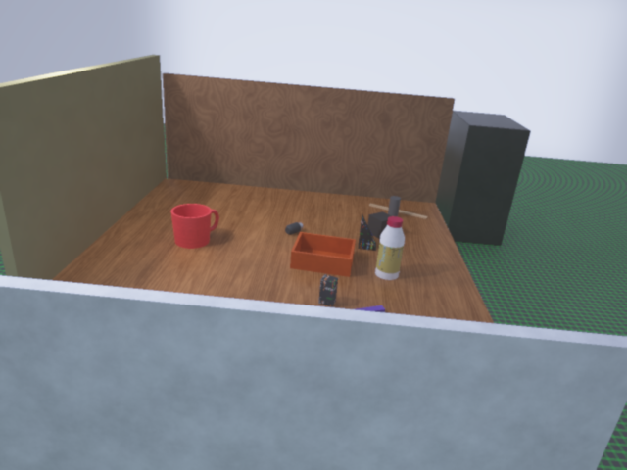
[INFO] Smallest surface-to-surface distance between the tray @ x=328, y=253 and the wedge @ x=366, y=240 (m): 0.039 m
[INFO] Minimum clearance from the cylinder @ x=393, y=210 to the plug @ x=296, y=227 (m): 0.270 m
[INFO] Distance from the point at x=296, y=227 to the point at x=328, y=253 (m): 0.124 m
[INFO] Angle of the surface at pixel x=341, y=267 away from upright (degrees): 0°
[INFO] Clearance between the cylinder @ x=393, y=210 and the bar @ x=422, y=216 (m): 0.028 m
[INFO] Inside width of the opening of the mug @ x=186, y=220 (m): 0.079 m
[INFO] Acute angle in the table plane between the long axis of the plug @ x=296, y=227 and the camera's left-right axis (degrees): 48°
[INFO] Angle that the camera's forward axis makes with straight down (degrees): 66°
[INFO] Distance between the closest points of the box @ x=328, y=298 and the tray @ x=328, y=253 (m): 0.098 m
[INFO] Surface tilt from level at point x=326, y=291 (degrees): 90°
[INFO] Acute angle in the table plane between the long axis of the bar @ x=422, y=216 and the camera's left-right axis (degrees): 26°
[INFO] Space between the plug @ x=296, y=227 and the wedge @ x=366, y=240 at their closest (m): 0.141 m
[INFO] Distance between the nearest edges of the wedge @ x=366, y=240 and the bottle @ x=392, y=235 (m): 0.086 m
